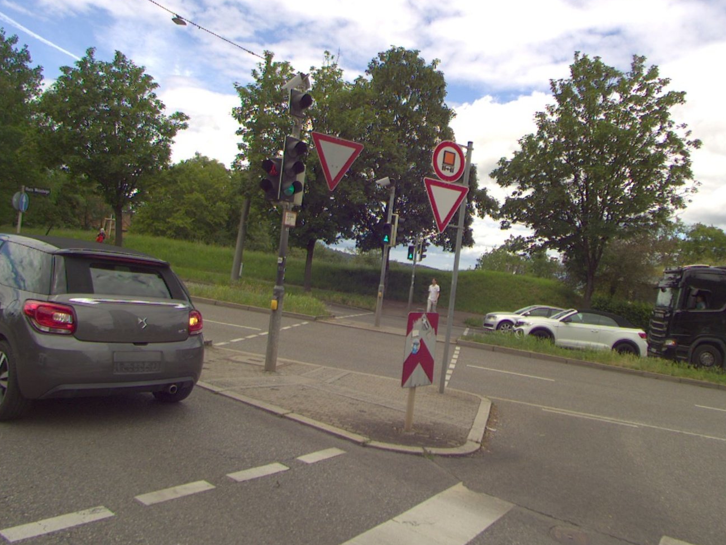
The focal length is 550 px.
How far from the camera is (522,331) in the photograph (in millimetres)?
17486

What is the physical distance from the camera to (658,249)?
29874mm

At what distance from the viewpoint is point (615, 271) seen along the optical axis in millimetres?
28354

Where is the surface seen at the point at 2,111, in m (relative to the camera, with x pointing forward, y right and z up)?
(37.42, -23.41, 10.11)

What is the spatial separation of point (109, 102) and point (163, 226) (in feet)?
138

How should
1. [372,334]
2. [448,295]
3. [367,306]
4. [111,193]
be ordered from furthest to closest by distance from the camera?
[448,295] → [111,193] → [367,306] → [372,334]

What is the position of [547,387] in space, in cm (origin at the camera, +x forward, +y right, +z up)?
(1103, 376, -225)

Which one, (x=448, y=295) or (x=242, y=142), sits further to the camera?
(x=448, y=295)

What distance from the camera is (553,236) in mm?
23141

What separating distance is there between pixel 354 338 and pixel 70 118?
1966 cm

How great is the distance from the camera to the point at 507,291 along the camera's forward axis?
32.6 metres

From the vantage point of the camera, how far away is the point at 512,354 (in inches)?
584

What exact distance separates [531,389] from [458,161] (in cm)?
480

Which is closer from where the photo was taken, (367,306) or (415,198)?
(367,306)

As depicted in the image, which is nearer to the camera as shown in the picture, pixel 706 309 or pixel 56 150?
pixel 706 309

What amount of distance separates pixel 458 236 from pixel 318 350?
1922 cm

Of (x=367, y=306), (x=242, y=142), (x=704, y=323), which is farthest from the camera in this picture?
(x=367, y=306)

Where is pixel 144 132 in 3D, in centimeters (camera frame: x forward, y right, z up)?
(2799, -1074, 668)

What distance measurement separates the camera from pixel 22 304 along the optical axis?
176 inches

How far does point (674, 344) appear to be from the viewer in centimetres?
1916

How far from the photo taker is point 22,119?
3899cm

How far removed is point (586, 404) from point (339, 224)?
17.8 metres

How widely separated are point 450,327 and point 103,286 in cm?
1864
